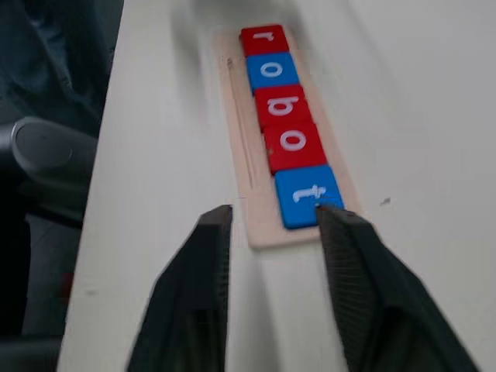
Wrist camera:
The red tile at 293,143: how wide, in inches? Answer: 1.1
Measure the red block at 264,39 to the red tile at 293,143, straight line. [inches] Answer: 3.8
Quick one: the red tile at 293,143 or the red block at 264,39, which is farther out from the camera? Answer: red block
